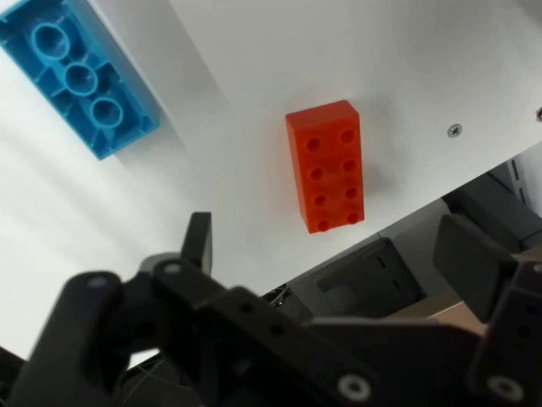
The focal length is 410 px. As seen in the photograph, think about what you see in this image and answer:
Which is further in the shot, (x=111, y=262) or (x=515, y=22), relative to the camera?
(x=111, y=262)

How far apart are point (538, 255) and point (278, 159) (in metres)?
0.308

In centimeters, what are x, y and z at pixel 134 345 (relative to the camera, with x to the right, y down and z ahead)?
(-3.8, 3.9, 11.2)

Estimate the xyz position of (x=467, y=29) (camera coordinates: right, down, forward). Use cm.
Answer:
(9.4, -8.4, 20.5)

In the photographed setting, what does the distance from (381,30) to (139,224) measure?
0.529 feet

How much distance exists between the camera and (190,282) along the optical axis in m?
0.106

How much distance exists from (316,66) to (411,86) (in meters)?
0.052

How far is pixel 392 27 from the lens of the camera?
0.199 metres

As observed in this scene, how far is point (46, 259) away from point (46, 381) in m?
0.185

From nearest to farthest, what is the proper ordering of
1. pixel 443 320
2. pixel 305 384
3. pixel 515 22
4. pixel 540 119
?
pixel 305 384
pixel 515 22
pixel 540 119
pixel 443 320

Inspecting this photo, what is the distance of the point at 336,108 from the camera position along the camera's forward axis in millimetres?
205

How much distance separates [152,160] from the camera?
0.214m

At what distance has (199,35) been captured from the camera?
18.7 cm

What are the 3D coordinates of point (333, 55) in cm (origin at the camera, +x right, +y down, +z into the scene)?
(3.0, -7.1, 20.1)

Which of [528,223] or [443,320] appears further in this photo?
[528,223]

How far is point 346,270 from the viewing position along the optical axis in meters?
0.914

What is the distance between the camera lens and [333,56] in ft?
0.661

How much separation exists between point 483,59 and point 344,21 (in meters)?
0.076

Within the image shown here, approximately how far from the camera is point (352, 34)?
19.8cm

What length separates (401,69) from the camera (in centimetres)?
21.0

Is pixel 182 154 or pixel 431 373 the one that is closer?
pixel 431 373

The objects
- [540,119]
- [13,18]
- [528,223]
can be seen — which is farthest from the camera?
[528,223]

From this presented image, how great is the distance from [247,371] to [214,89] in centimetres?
15.0
